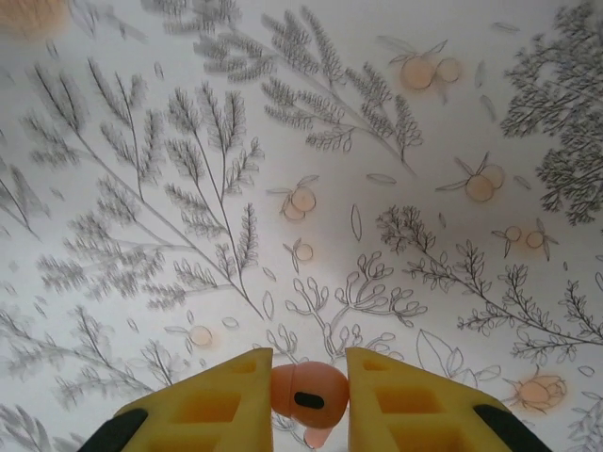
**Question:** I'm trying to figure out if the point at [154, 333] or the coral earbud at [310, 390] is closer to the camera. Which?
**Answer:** coral earbud at [310, 390]

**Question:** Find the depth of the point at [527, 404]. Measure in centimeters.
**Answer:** 15.5

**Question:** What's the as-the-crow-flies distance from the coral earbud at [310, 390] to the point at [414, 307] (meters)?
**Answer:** 0.078

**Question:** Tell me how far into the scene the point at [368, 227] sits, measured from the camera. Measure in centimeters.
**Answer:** 14.0

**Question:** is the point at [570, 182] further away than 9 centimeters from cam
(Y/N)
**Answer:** Y

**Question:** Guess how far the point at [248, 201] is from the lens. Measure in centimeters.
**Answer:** 13.8

